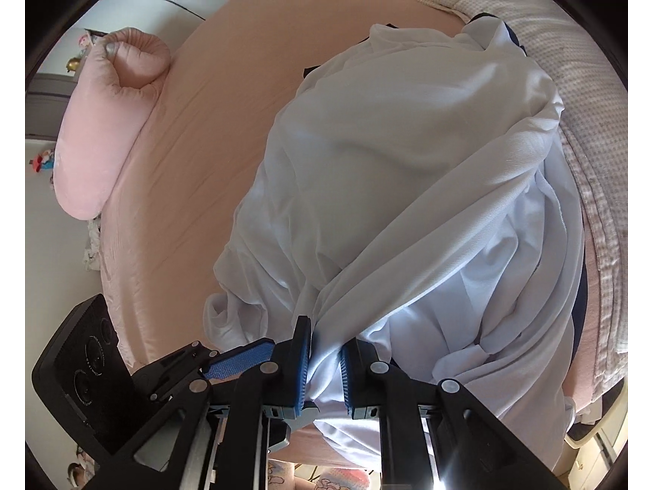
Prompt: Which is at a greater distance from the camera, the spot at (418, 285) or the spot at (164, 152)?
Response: Probably the spot at (164, 152).

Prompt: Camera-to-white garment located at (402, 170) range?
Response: 12.2 centimeters.

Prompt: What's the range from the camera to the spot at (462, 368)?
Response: Around 11.6 centimeters.

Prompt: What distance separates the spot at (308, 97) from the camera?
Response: Roughly 13.2 centimeters.

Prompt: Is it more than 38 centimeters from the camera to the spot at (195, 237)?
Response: no

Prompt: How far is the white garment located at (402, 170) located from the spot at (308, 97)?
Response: Roughly 8.3 centimeters.

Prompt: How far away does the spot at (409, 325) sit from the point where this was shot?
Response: It's roughly 13.2 centimeters from the lens.

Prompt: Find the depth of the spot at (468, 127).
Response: Around 10.1 centimeters.

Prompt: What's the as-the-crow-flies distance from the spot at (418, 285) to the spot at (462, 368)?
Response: The distance is about 7.8 centimeters.

